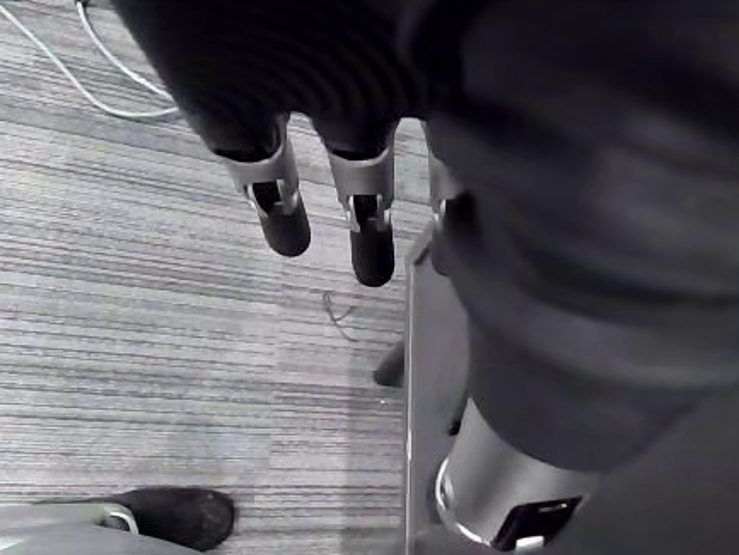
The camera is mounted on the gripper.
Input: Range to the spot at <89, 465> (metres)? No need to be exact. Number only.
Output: 0.52
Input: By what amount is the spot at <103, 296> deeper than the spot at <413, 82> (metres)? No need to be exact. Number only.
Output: 0.50
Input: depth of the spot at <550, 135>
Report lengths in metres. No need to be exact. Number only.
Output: 0.06
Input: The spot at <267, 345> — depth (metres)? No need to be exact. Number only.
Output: 0.59
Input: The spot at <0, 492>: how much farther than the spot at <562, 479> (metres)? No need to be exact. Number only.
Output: 0.40
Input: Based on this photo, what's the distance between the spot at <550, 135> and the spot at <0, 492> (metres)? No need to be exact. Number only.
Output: 0.61
